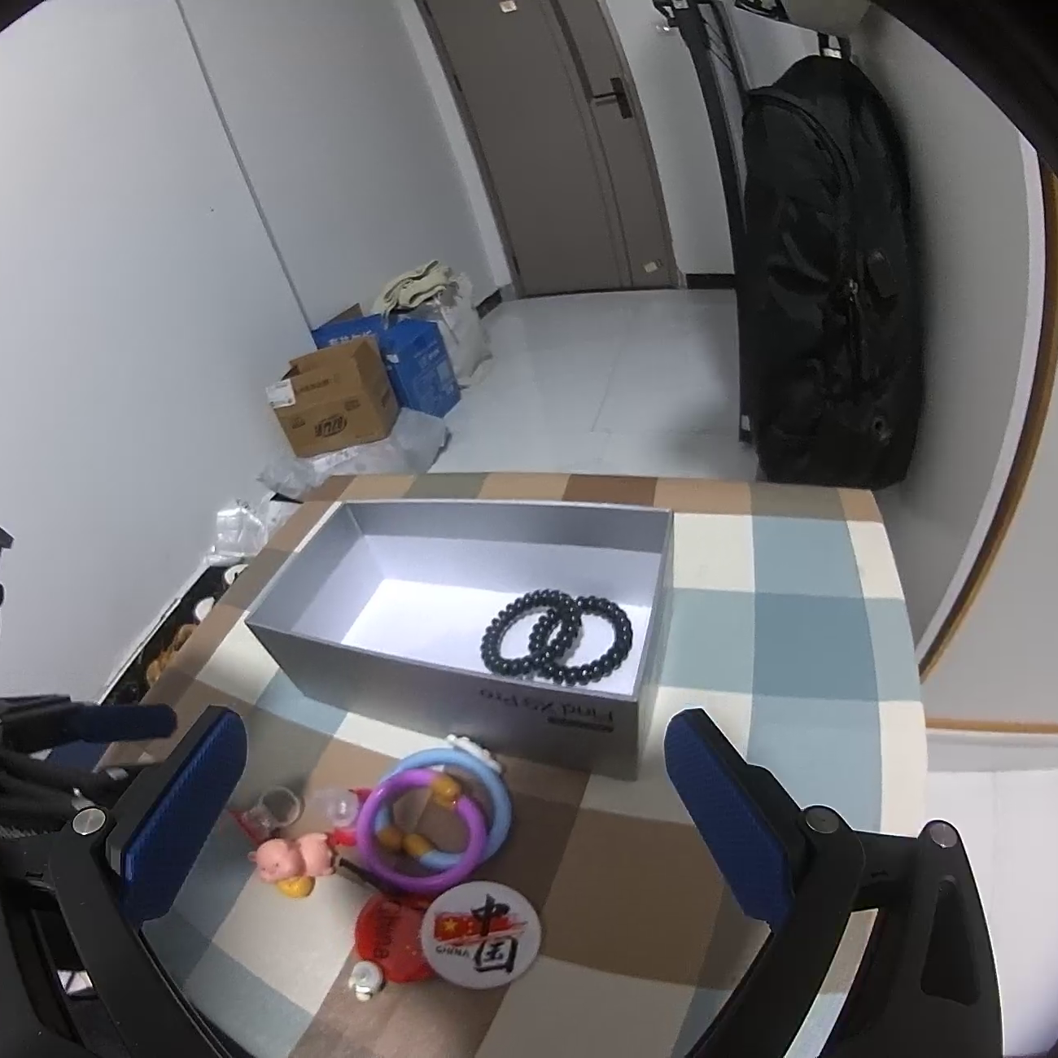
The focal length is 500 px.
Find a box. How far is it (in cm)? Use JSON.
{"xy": [378, 611], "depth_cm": 30.2}
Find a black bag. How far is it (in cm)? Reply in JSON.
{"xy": [831, 328], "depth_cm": 29.3}
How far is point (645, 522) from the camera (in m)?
0.211
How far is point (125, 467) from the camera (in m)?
0.886
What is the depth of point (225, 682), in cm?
29.0
